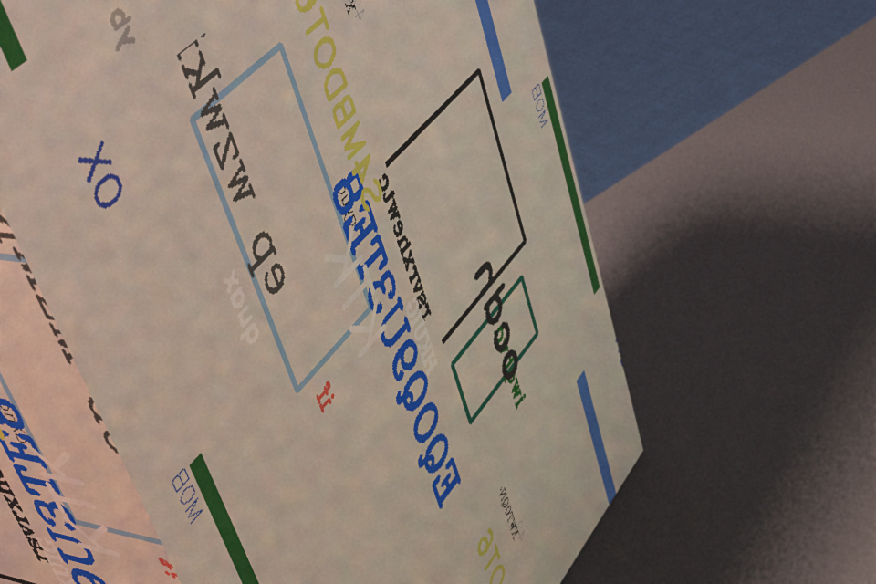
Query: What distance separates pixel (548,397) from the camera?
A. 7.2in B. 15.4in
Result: B. 15.4in
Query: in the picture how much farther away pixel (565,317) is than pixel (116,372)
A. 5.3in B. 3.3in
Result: A. 5.3in
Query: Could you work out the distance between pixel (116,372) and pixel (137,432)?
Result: 0.5in
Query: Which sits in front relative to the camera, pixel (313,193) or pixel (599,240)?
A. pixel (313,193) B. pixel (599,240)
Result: A. pixel (313,193)
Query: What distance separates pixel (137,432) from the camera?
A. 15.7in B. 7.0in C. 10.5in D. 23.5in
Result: C. 10.5in
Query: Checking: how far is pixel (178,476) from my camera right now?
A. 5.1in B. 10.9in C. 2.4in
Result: B. 10.9in
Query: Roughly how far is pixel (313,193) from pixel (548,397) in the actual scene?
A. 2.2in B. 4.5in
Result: B. 4.5in
